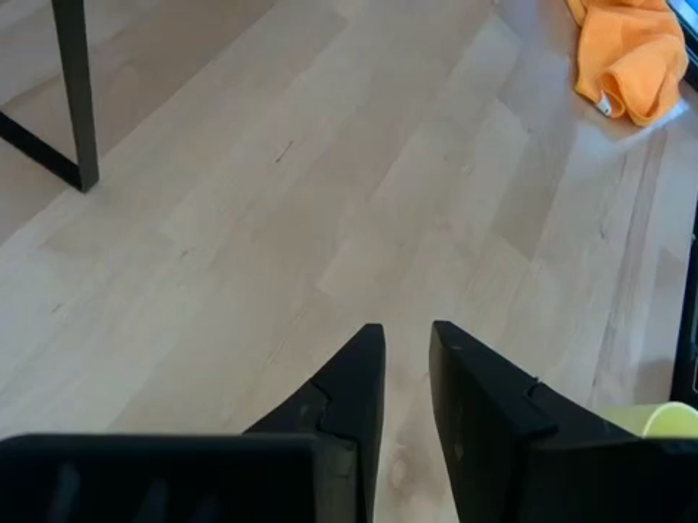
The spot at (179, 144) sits 291 millimetres from the camera.
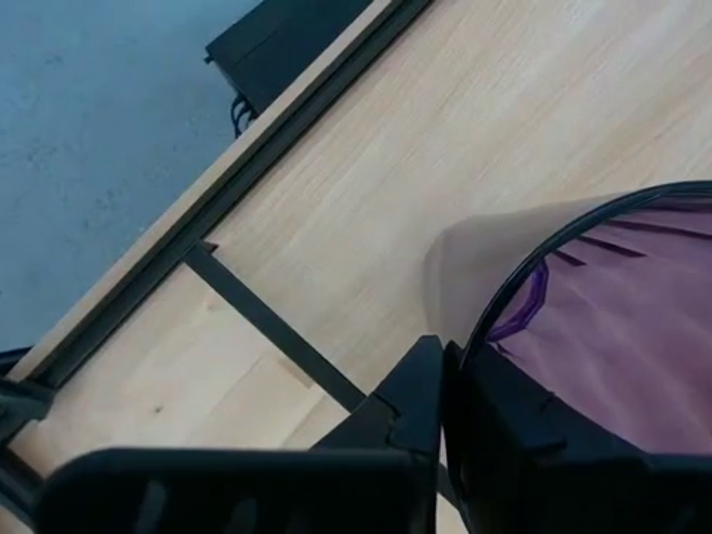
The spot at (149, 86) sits 1212 millimetres from the camera.
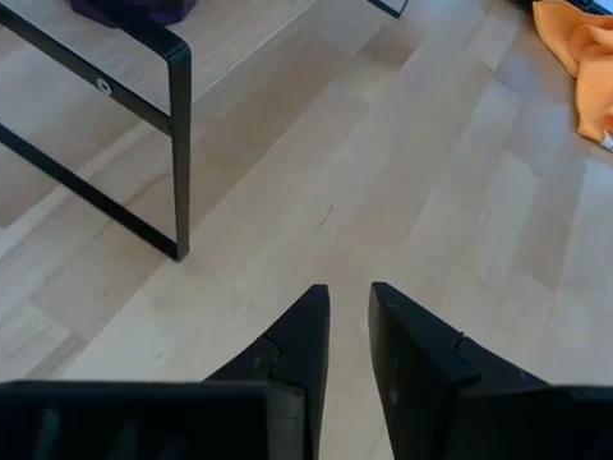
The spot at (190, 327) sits 276 millimetres from the camera.
